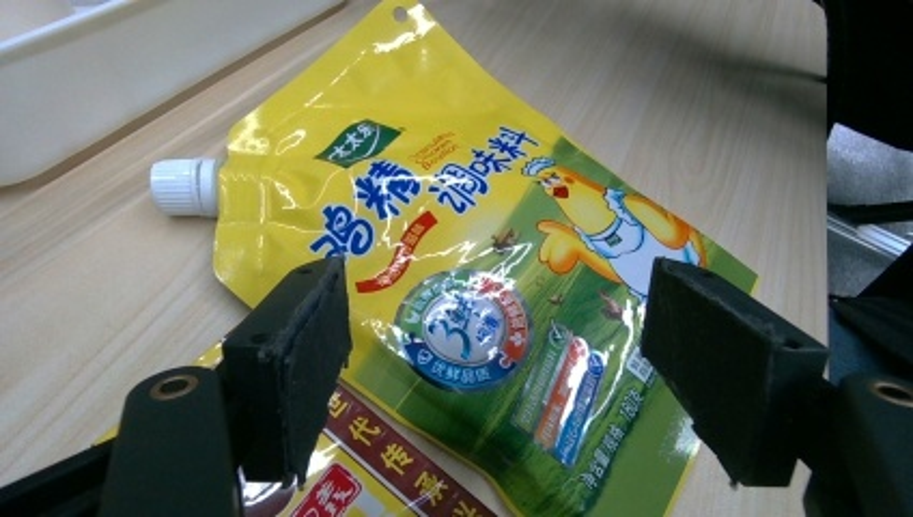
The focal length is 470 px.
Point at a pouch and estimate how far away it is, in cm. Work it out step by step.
Pixel: (464, 268)
Endpoints: (268, 101), (694, 444)
Size in pixels = √((694 − 268)² + (444 − 101)²) = 547 px
Physical size ≈ 20.1 cm
Depth = focal length × physical size / size in pixels = 470 × 20.1 / 547 = 17.3 cm
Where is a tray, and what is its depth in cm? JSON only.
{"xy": [130, 74], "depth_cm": 17.3}
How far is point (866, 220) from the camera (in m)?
1.238
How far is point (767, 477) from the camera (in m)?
0.071
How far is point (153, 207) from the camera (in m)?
0.173
